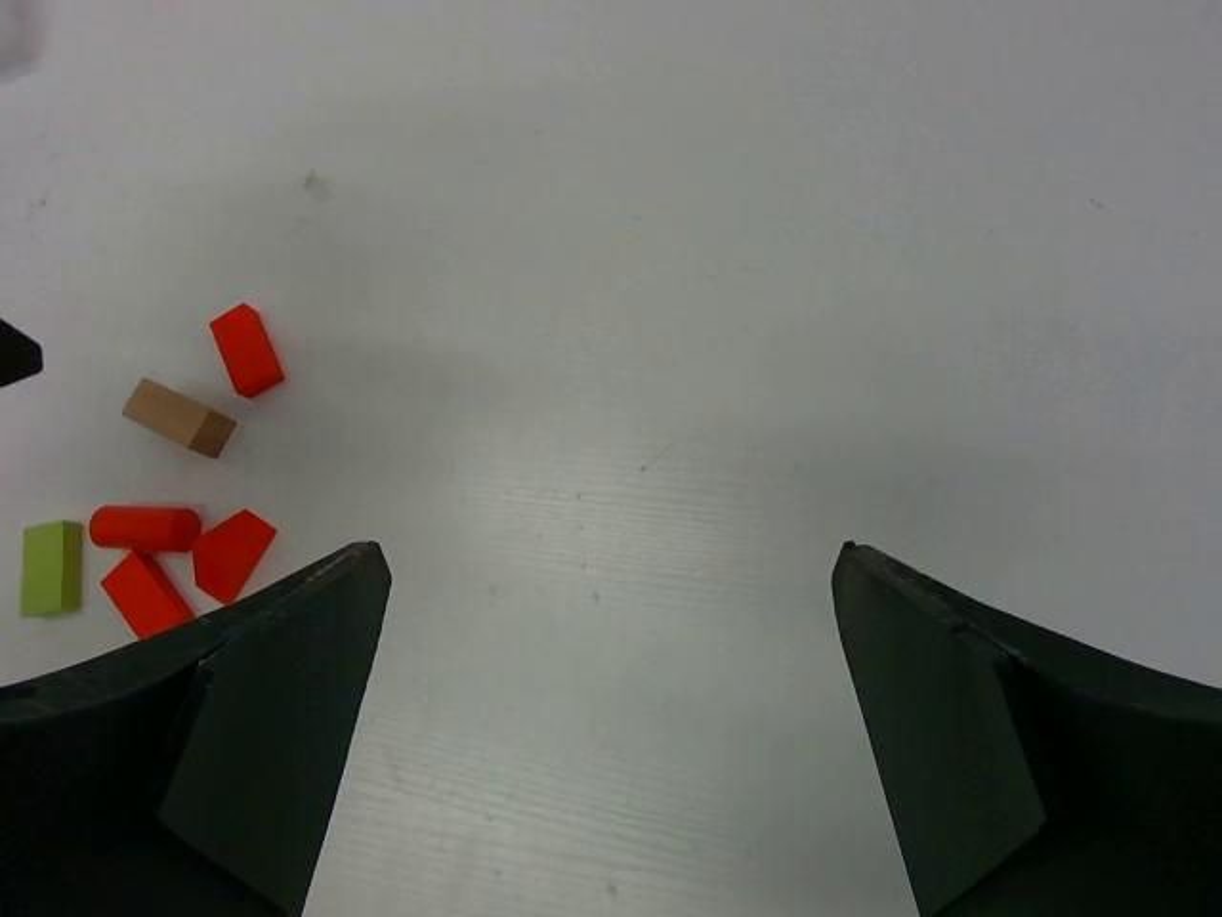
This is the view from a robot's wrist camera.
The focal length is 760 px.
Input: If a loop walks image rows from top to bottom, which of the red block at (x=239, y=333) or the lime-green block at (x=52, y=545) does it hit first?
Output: the red block
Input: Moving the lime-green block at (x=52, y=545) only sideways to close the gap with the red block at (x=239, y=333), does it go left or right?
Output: right
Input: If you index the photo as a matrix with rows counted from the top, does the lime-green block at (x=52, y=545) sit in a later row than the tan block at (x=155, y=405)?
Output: yes
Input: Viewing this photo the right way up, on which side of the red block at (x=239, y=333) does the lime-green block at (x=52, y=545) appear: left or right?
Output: left
